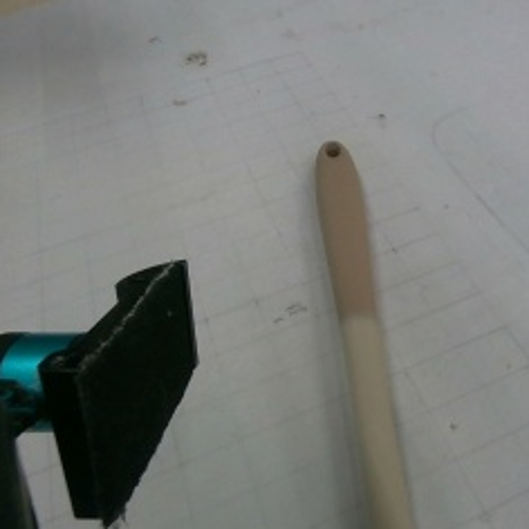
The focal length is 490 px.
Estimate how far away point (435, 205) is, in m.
0.25
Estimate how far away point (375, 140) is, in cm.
29.0
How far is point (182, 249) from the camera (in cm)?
24.8
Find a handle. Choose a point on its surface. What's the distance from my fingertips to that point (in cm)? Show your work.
Where the fingertips would meet: at (370, 296), depth ≈ 11.2 cm
Handle: at (357, 270), depth ≈ 22.2 cm
Forward = object depth - fingertip depth = 22.2 - 11.2 = 11.0 cm
Right of the fingertips ≈ 0.3 cm
Down from the fingertips ≈ -0.6 cm
Total distance = √(forward² + right² + down²) = √(11.0² + 0.3² + (-0.6)²) = 11.0 cm
